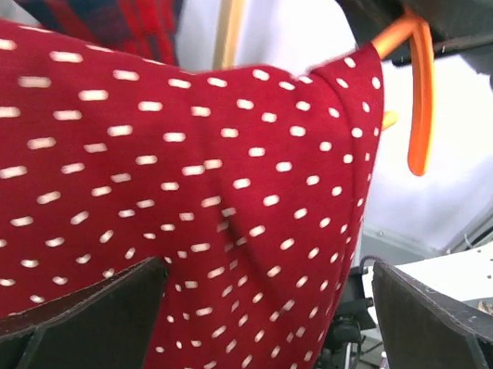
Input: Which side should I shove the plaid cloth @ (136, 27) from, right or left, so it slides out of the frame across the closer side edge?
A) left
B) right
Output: B
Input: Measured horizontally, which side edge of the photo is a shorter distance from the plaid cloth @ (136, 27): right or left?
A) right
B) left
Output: B
